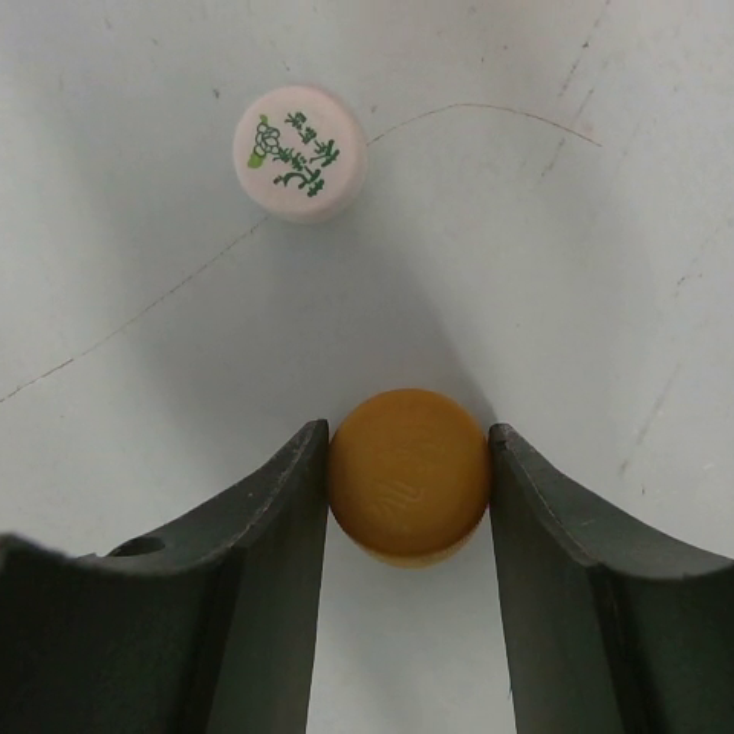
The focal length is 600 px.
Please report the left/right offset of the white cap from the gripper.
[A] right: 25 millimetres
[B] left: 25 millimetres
[B] left: 25 millimetres
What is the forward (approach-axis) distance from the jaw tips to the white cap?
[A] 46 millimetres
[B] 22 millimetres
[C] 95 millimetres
[A] 46 millimetres
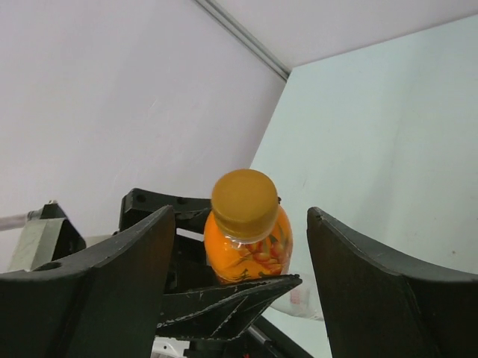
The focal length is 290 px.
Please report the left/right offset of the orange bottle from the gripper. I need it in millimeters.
right: 5 millimetres
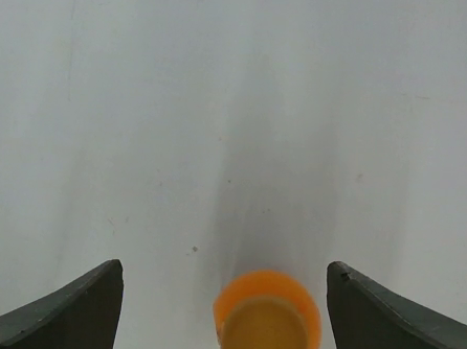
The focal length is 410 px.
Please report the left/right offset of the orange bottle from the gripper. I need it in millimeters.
right: 20 millimetres
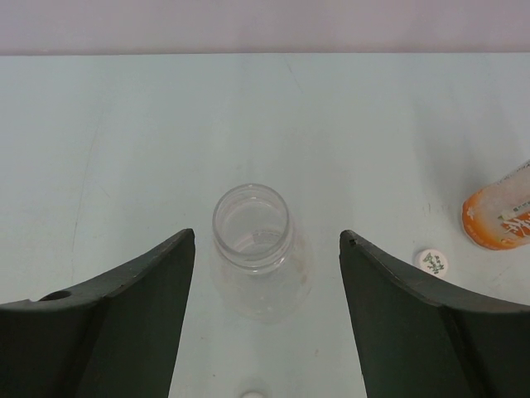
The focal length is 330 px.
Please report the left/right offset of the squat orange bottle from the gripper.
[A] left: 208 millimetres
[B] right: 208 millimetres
[B] right: 208 millimetres
